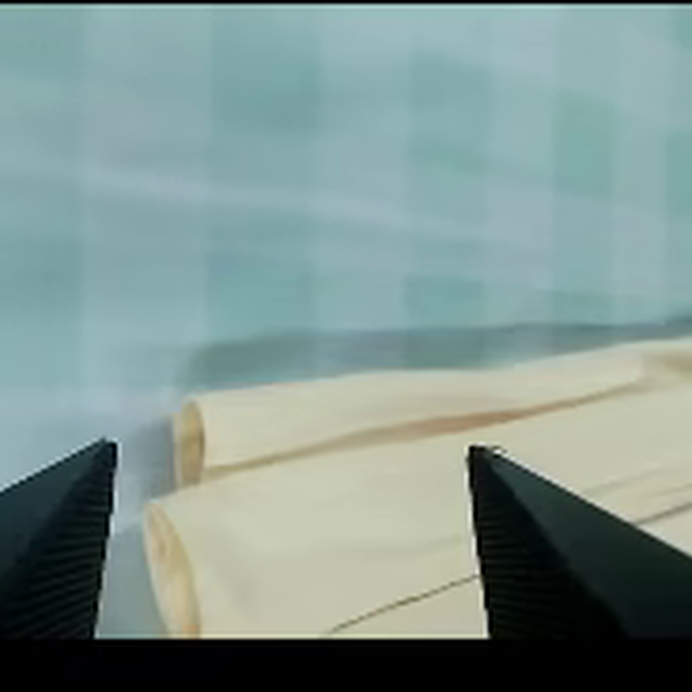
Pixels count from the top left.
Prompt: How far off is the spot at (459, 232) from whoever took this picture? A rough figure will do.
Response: 0.33 m

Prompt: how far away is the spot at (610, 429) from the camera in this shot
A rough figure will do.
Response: 0.38 m

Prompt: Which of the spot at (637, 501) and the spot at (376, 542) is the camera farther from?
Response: the spot at (637, 501)

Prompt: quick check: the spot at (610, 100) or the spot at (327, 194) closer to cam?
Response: the spot at (327, 194)

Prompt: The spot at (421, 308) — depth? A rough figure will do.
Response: 0.32 m

